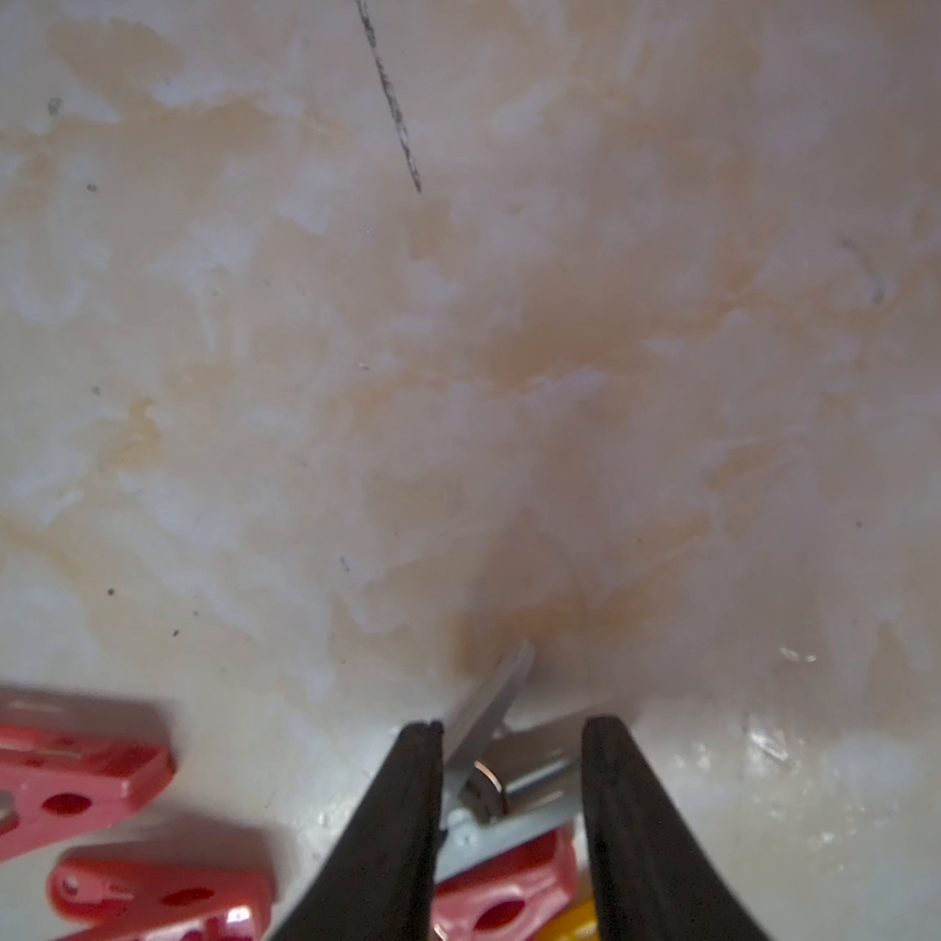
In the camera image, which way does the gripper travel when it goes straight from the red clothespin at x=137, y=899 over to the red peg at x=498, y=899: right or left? right
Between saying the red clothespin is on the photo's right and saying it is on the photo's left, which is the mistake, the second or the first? the first
